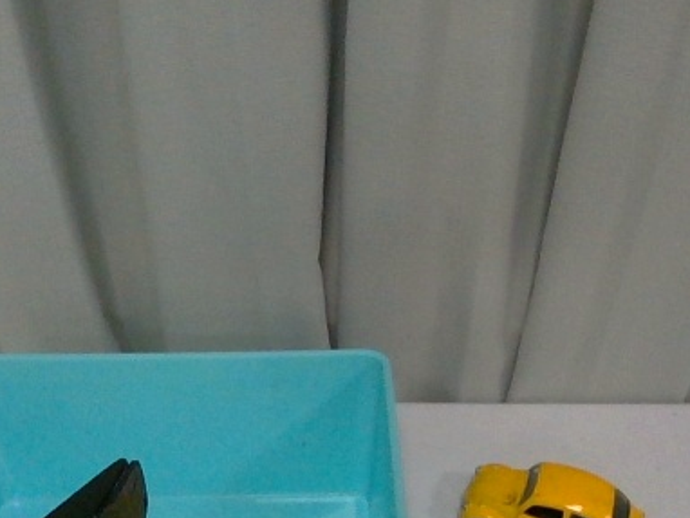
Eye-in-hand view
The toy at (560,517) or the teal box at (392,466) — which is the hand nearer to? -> The teal box
